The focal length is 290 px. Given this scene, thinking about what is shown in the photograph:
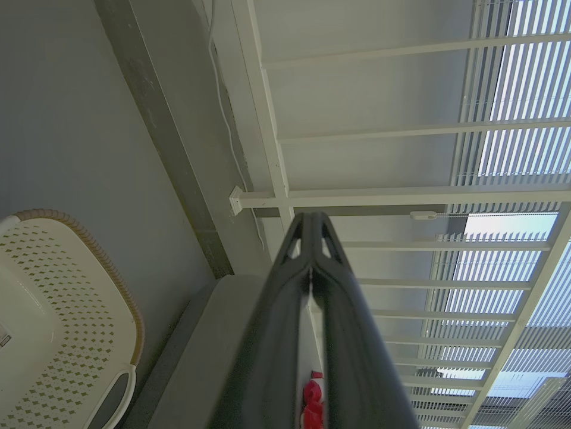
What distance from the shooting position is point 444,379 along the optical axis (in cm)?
152.1

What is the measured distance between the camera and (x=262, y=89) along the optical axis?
68.6cm

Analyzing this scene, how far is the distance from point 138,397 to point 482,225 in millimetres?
1087

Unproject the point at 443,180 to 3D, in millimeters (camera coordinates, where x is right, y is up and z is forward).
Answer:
(561, 122, 1000)

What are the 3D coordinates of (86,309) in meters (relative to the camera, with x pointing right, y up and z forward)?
(-0.303, -0.145, 0.451)

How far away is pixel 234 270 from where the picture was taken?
93.4cm

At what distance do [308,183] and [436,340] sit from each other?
93.9cm

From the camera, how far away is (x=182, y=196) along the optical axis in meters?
0.761

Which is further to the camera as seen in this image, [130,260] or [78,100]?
[130,260]

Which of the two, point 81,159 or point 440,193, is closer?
point 81,159

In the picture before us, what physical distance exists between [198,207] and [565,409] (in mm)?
2467

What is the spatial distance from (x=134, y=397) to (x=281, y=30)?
38.47 inches

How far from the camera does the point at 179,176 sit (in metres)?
0.726

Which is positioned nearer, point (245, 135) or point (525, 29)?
point (525, 29)

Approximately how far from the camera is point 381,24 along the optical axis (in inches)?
29.87

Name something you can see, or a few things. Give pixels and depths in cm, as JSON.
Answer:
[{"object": "basket", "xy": [26, 322], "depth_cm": 42.3}]

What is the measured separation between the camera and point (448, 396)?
1654 mm

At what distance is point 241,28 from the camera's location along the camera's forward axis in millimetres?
613
